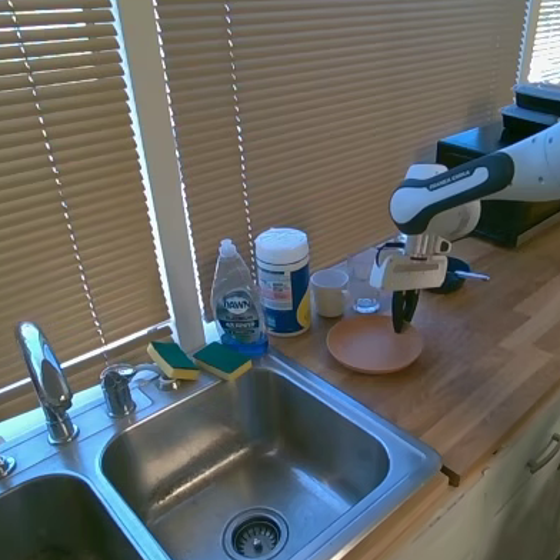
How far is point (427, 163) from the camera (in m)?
1.10
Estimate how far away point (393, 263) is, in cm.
112.1
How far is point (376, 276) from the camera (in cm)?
112.1
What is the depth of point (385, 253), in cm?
111.8
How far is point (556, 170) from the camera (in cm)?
83.9
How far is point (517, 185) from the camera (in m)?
0.88
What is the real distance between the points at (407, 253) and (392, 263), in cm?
4.8
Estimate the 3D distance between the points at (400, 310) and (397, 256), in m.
0.12
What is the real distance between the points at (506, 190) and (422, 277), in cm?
33.7
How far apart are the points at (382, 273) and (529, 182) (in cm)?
34.1
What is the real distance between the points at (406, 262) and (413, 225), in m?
0.15
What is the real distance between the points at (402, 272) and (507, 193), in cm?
30.6
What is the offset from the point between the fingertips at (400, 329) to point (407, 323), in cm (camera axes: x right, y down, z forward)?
1.4, -1.2, -0.6
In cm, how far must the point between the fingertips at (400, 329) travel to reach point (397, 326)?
2.2
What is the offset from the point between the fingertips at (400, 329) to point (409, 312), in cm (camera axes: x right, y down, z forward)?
1.7, -3.7, -1.2
